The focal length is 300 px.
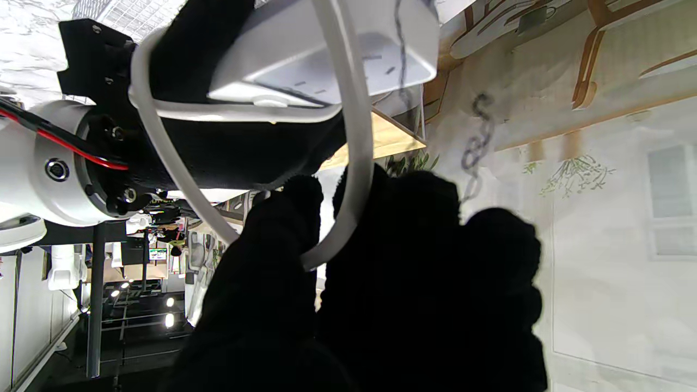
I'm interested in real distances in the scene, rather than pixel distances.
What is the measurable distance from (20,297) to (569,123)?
5.685 meters

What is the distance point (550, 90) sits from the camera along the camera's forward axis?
21.81 inches

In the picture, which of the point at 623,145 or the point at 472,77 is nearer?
the point at 623,145

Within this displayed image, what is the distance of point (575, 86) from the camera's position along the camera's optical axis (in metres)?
0.517

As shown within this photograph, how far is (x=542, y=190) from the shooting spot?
522mm

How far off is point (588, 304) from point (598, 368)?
0.276ft

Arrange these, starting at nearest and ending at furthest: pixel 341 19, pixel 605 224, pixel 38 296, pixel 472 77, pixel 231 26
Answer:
pixel 341 19 → pixel 231 26 → pixel 605 224 → pixel 472 77 → pixel 38 296

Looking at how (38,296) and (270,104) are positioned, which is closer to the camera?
(270,104)

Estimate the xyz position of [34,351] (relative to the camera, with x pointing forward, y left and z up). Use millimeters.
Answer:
(4042, 4282, -1990)

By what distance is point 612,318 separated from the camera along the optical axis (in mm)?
401

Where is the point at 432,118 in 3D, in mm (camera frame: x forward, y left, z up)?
(827, -250, 250)

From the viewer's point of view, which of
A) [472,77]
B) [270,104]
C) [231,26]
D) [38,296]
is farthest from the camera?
[38,296]

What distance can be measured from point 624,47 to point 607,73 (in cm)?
4.6

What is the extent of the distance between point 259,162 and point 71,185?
107 millimetres

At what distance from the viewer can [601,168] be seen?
453mm

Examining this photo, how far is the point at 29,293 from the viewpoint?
3912 mm

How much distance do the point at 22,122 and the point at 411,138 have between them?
434mm

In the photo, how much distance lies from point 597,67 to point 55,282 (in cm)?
245.1

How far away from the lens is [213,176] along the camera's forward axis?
17.1 cm

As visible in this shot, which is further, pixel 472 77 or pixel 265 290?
pixel 472 77

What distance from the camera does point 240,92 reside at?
125 millimetres

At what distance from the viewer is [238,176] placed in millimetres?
171

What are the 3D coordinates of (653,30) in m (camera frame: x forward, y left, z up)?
(0.445, -0.479, 0.274)
